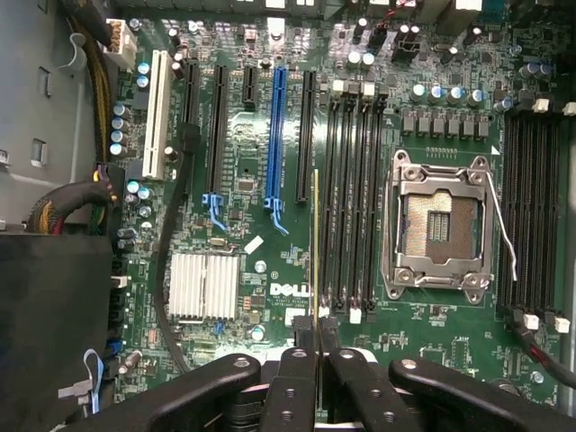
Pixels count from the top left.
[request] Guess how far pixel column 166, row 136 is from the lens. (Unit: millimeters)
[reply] Approx. 246 mm.
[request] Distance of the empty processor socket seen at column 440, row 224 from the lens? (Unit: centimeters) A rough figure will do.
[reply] Approx. 24 cm.
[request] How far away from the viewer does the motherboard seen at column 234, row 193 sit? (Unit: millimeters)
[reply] Approx. 247 mm.
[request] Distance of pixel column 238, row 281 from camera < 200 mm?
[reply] No.
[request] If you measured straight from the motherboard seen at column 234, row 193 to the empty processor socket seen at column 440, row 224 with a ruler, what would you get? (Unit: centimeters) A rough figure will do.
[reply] Approx. 14 cm.
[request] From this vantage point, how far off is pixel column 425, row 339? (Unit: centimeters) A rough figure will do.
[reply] Approx. 24 cm.
